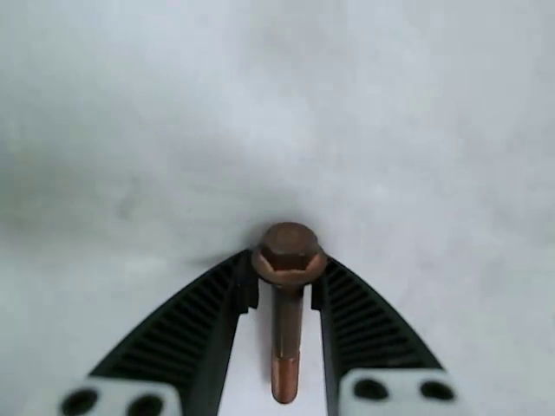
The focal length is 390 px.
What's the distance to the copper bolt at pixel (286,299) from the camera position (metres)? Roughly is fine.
0.12 m, roughly.
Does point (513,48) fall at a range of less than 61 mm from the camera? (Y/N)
N
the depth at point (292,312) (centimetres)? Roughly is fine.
It's roughly 12 cm from the lens.
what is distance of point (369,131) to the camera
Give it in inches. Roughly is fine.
Roughly 4 in.
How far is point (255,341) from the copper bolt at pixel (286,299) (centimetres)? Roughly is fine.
Somewhere around 4 cm.
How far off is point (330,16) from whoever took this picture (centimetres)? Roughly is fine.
Looks like 10 cm.
